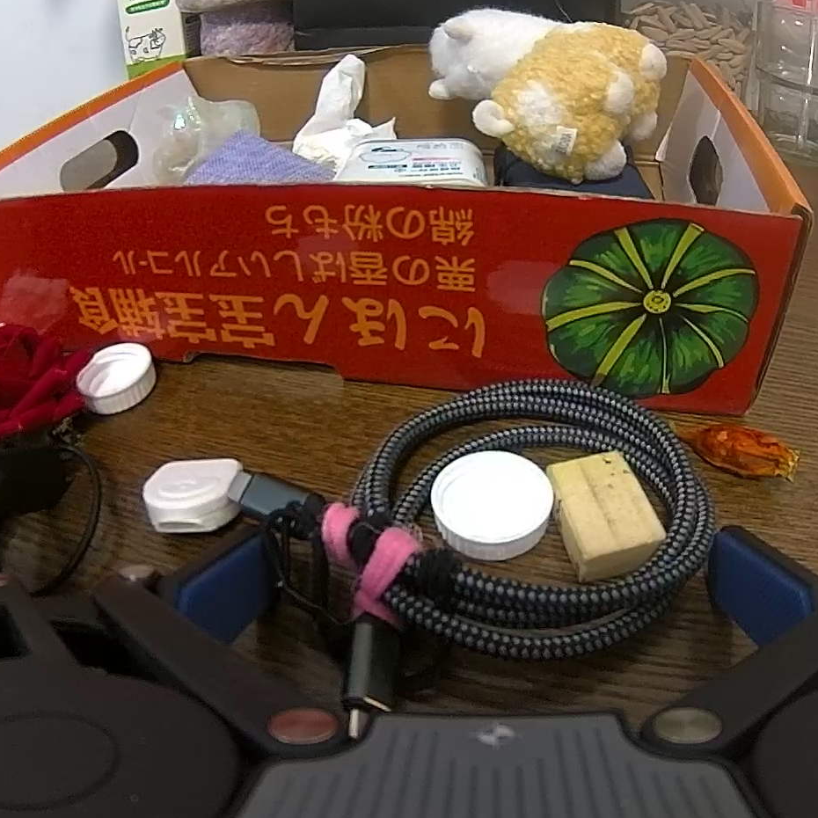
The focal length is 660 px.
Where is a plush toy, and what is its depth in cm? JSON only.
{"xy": [559, 88], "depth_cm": 23.8}
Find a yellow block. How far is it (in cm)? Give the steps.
Location: (608, 514)
Edges: (558, 531), (647, 496)
Span in pixels = √((647 − 558)² + (531 − 496)²) = 96 px
Actual span ≈ 2.4 cm
Depth = focal length × actual span ÷ span in pixels = 660 × 2.4 ÷ 96 = 16.5 cm
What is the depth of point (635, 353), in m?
0.19
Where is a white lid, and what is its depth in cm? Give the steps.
Location: (493, 506)
Edges: (435, 524), (551, 485)
Span in pixels = √((551 − 435)² + (524 − 485)²) = 122 px
Actual span ≈ 3.1 cm
Depth = focal length × actual span ÷ span in pixels = 660 × 3.1 ÷ 122 = 16.8 cm
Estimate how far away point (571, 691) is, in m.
0.13
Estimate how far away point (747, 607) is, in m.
0.11
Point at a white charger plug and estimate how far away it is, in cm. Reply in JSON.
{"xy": [190, 494], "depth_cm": 15.5}
